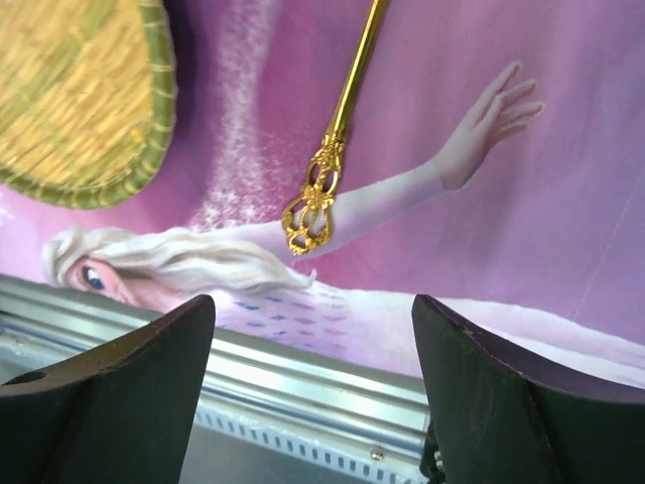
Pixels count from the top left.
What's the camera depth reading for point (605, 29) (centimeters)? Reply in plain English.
Approximately 11.2 cm.

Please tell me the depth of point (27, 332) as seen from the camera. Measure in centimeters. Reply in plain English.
Depth: 37.3 cm.

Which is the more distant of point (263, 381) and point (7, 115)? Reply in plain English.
I'd go with point (263, 381).

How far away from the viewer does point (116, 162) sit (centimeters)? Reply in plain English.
I'd estimate 18.7 cm.

